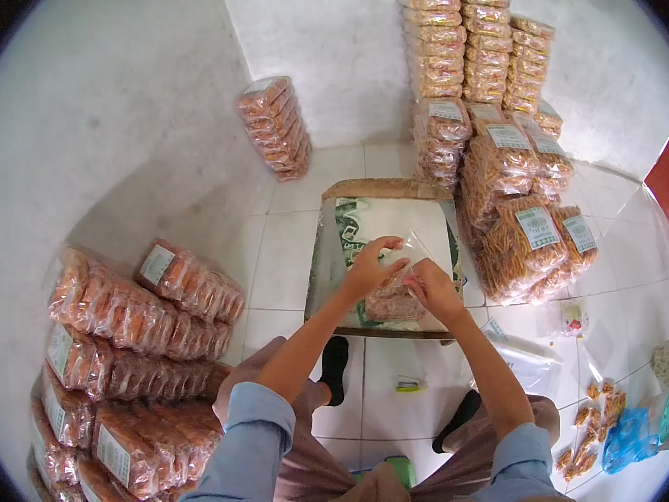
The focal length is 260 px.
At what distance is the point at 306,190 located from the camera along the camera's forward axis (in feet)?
3.573

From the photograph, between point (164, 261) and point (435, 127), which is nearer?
point (164, 261)

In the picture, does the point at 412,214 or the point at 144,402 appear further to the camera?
the point at 412,214

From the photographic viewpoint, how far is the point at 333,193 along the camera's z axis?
75.3cm

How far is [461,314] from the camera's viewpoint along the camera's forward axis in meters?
0.360

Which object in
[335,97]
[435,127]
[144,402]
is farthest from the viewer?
[335,97]

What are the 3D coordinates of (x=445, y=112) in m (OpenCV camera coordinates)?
(0.314, -0.399, 0.607)

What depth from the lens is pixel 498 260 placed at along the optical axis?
0.605m

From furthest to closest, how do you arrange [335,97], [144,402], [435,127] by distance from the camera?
[335,97] > [435,127] > [144,402]

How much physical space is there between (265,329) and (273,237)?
13.73 inches

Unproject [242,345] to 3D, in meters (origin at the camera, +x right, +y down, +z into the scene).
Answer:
(-0.310, 0.315, 0.784)

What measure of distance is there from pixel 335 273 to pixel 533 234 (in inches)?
19.84

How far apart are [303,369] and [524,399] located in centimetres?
33.5

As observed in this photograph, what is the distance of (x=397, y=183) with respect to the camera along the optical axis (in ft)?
2.259

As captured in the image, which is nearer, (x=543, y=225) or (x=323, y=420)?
(x=543, y=225)

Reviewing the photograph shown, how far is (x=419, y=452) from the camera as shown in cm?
52.7

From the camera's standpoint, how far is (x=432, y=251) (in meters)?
0.638

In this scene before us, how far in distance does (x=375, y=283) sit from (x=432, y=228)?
0.356 meters

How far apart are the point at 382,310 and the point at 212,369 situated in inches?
23.16

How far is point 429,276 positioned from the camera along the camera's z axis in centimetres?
36.7

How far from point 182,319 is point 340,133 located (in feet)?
3.298

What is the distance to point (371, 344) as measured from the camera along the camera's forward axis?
2.377ft

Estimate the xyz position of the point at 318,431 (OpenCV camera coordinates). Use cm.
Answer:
(-4.9, 52.2, 61.1)
